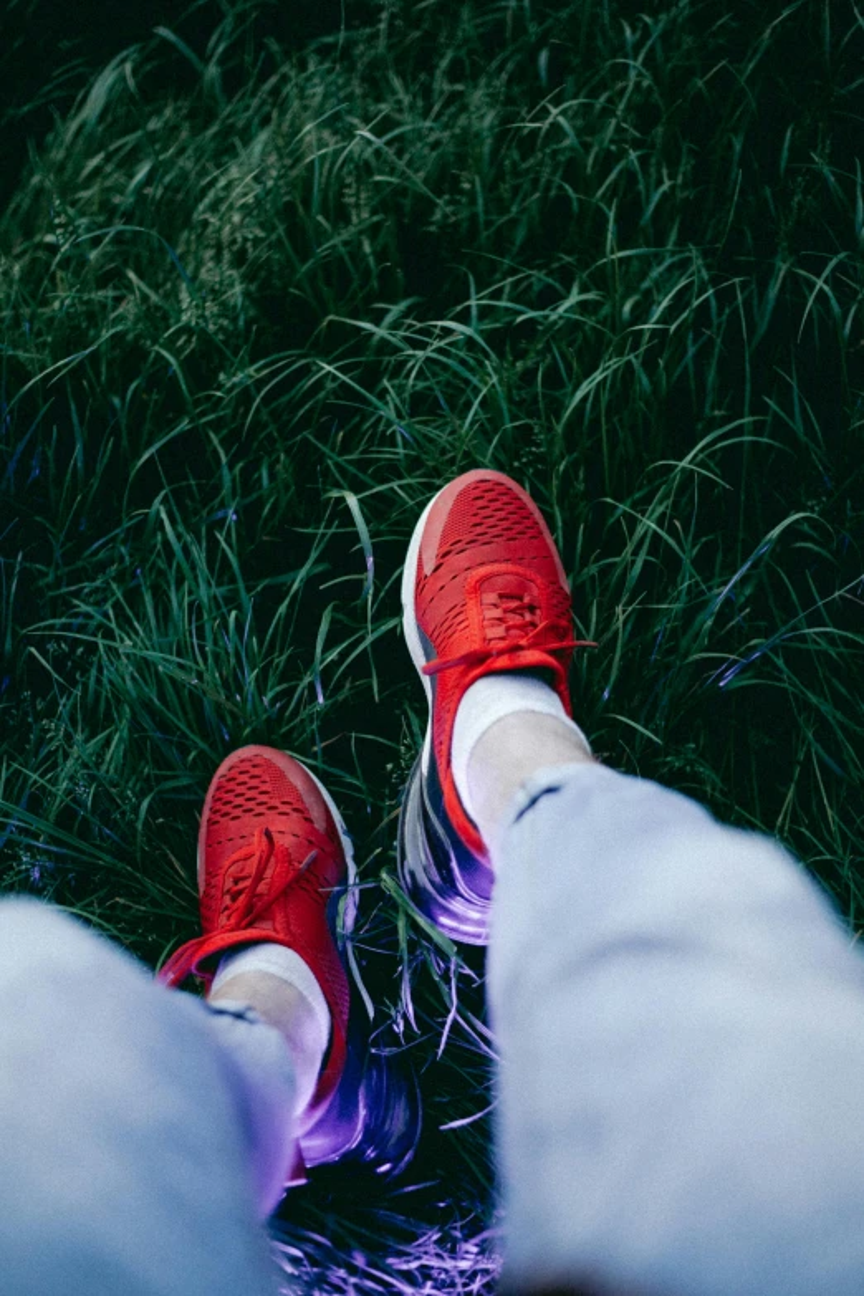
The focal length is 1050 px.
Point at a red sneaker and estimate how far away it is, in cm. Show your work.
Position in the image: (457, 644)
Endpoints: (441, 926), (497, 472)
Size in the image = √((497 − 441)² + (926 − 472)²) = 457 px
Actual size ≈ 26.7 cm
Distance from the camera = focal length × actual size ÷ size in the image = 1050 × 26.7 ÷ 457 = 61.3 cm
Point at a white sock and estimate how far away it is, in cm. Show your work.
Position in the image: (303, 987)
Endpoints: (259, 944), (316, 1083)
Size in the image = √((316 − 259)² + (1083 − 944)²) = 150 px
Actual size ≈ 8.2 cm
Distance from the camera = focal length × actual size ÷ size in the image = 1050 × 8.2 ÷ 150 = 57.4 cm
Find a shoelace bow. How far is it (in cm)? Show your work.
Position in the image: (247, 894)
Endpoints: (164, 980), (312, 828)
Size in the image = √((312 − 164)² + (980 − 828)²) = 212 px
Actual size ≈ 11.9 cm
Distance from the camera = focal length × actual size ÷ size in the image = 1050 × 11.9 ÷ 212 = 58.9 cm
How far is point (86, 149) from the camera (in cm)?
74.3
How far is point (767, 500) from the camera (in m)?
0.639
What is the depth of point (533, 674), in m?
0.596
